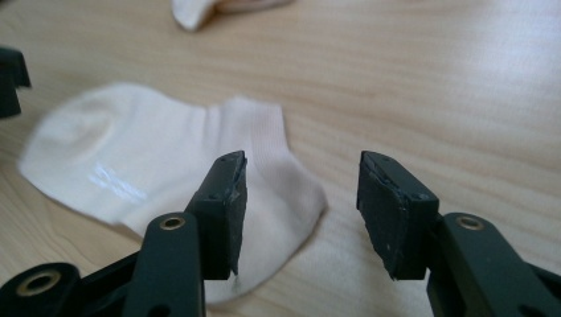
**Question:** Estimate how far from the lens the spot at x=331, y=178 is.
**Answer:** 13.3 centimetres

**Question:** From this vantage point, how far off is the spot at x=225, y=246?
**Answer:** 7.2 centimetres

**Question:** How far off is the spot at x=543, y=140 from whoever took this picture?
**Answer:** 12.2 centimetres

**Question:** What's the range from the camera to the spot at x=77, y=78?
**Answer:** 22.7 centimetres

